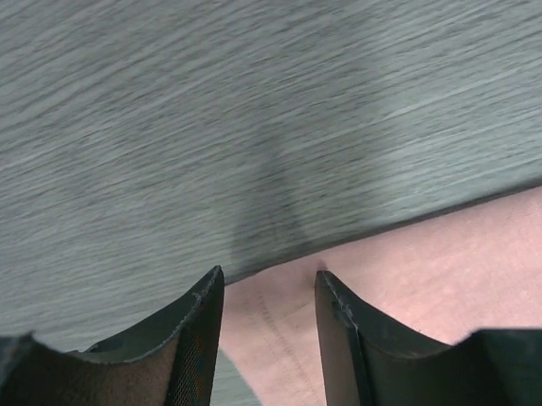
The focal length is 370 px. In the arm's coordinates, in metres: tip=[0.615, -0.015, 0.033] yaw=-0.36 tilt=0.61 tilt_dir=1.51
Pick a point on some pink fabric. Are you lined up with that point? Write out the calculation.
Pink fabric: at (499, 262)
Where the gripper would land if lowered straight down: (277, 264)
Offset right in the picture ≈ 0.087 m
Offset up in the picture ≈ 0.008 m
Picture right, in the arm's axes = (cos(yaw), sin(yaw)) = (cos(-0.36), sin(-0.36)) = (0.936, -0.352)
Picture up, in the arm's axes = (-sin(yaw), cos(yaw)) = (0.352, 0.936)
Move = offset right × picture right + offset up × picture up = 0.087 × (0.936, -0.352) + 0.008 × (0.352, 0.936) = (0.084, -0.023) m
Target = tip + move = (0.615, -0.015) + (0.084, -0.023) = (0.699, -0.038) m
Length of the move = √(0.084² + (-0.023)²) = 0.087 m
Lined up (within 0.02 m)? 0.087 ≥ 0.02, so no
